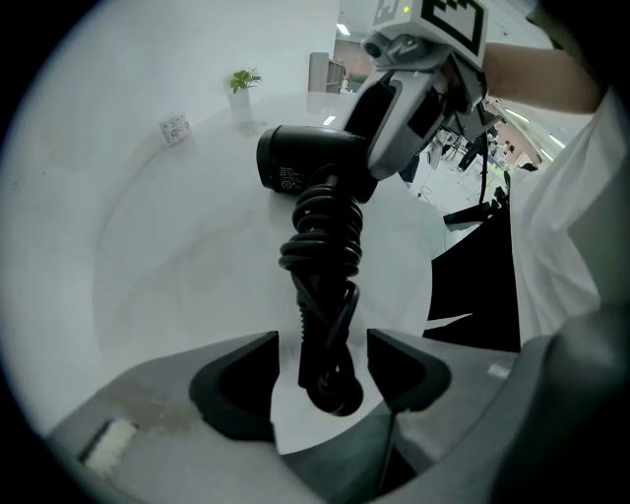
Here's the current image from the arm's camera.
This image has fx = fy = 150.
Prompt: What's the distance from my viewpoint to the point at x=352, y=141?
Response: Approx. 10.9 cm

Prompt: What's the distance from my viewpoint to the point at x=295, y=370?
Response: Approx. 9.6 cm

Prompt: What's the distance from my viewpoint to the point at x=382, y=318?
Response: Approx. 11.8 cm

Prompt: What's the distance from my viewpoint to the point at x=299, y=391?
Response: Approx. 8.9 cm

